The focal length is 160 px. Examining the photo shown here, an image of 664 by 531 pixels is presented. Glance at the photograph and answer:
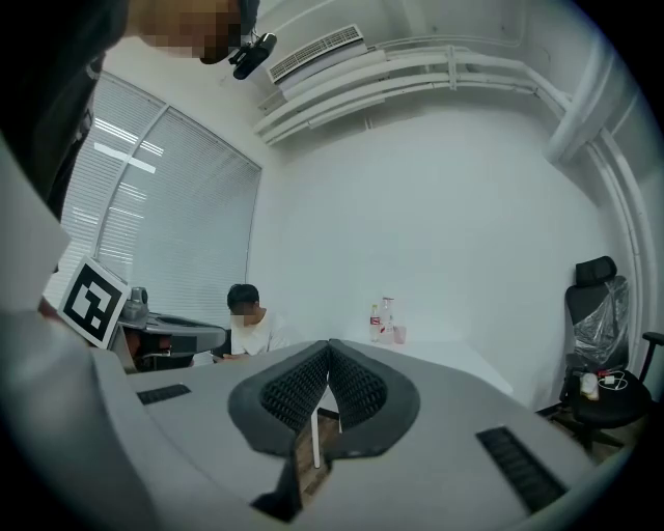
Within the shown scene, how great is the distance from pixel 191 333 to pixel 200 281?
3.797 ft

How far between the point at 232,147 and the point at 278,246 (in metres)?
1.089

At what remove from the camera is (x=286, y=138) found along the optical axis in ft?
5.833

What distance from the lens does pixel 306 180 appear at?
1486mm

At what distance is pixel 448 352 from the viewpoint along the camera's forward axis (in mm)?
639

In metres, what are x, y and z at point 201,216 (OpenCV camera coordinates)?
(-1.001, -0.365, 0.986)

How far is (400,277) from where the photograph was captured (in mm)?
972

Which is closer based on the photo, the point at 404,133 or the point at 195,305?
the point at 195,305

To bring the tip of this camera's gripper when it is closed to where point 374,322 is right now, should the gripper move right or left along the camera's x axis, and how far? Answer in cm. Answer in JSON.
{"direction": "right", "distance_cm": 28.5}

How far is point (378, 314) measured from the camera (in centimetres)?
97.8

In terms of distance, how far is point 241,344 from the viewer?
93.2 centimetres

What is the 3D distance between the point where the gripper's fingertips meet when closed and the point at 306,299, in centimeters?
118.6

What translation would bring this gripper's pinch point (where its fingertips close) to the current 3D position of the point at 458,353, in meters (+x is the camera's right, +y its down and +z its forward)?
(0.647, 0.401, 0.493)

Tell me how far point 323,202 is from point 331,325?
1028 millimetres

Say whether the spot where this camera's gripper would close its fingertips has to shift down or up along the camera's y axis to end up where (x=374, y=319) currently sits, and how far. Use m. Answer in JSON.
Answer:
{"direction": "down", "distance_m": 0.314}

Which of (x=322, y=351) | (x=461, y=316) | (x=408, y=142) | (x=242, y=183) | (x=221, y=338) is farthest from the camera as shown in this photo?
(x=242, y=183)

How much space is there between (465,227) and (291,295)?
1416 millimetres

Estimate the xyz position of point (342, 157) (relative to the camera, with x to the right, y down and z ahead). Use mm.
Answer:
(114, -1029, 1348)

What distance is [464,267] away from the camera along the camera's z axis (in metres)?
0.808

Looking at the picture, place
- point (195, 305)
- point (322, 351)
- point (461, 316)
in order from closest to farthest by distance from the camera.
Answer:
point (322, 351)
point (461, 316)
point (195, 305)

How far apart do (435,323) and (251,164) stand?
6.862 feet

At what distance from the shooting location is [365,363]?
7.5 cm

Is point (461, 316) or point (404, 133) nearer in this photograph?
point (461, 316)

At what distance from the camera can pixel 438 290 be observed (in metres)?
0.859

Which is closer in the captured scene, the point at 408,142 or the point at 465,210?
the point at 465,210

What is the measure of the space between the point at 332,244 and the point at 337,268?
0.197 m

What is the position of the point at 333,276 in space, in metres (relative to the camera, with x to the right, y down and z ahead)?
(0.018, 0.099, 1.182)
